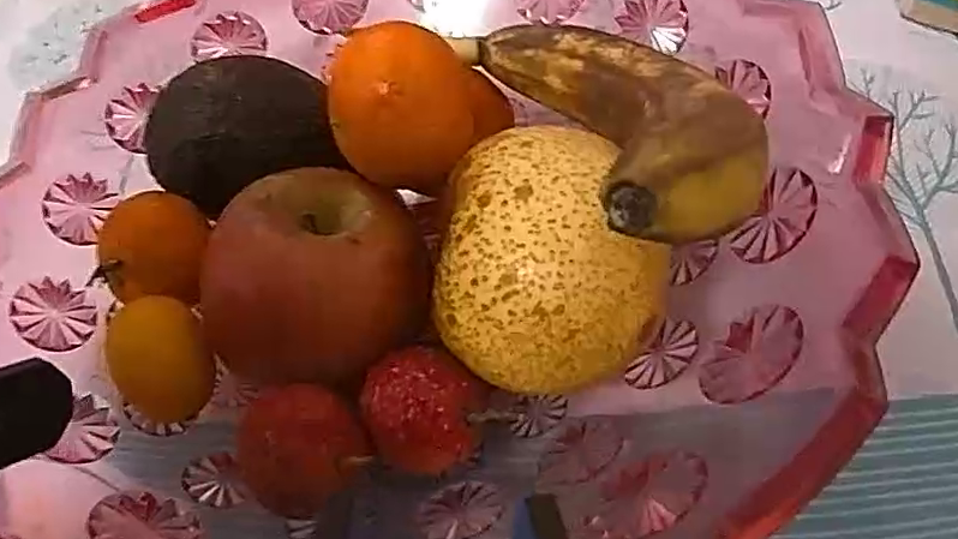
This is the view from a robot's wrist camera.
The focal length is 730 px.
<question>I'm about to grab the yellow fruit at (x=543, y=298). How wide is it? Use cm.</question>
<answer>5.4</answer>
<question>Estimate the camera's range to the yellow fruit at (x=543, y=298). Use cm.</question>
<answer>16.2</answer>
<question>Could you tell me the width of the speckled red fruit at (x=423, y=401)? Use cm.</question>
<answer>3.0</answer>
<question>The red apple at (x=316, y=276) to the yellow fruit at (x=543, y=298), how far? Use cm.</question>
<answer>5.8</answer>
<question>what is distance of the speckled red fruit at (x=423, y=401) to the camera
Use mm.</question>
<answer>178</answer>
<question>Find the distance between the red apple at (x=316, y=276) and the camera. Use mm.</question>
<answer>182</answer>
